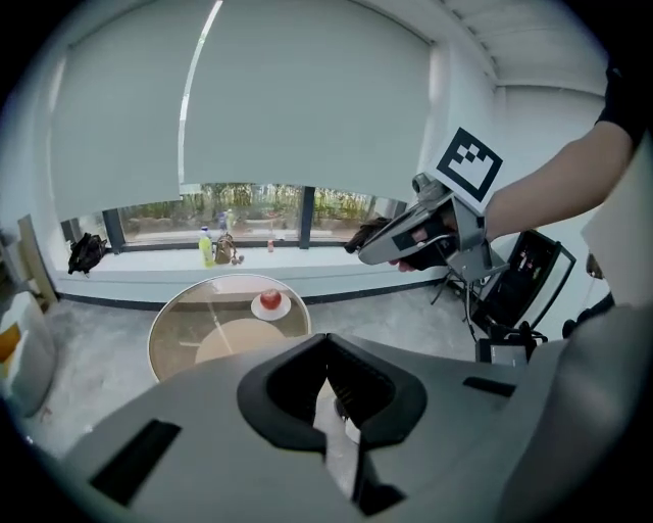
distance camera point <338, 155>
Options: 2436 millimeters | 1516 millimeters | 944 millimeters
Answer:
944 millimeters
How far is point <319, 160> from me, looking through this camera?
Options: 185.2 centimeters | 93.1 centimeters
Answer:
93.1 centimeters
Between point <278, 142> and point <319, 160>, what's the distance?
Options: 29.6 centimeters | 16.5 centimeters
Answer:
29.6 centimeters
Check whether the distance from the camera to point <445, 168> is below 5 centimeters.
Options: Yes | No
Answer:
No
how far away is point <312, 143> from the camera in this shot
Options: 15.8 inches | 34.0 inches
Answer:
34.0 inches
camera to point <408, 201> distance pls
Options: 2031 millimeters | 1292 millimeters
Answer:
1292 millimeters
